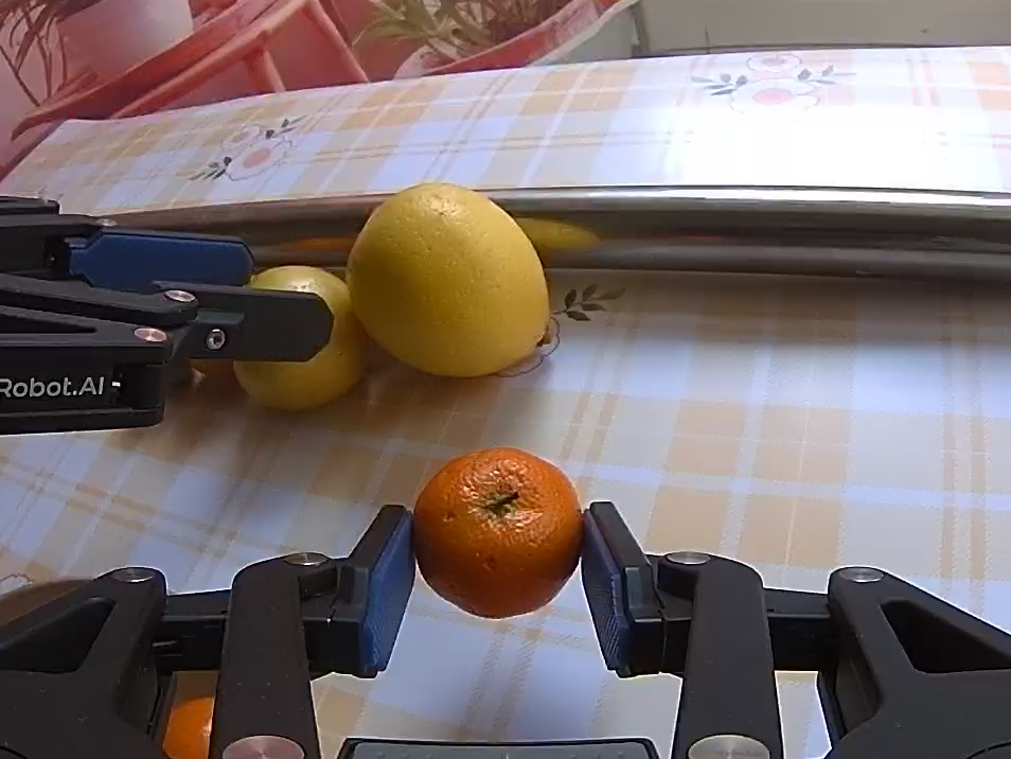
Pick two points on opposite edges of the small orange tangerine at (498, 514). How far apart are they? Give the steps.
True span: about 3.0 cm
Endpoints: (498, 447), (498, 619)
Span in the image = 619 - 447 = 172 px
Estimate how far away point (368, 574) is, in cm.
10.2
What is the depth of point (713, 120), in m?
0.310
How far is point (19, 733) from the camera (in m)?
0.054
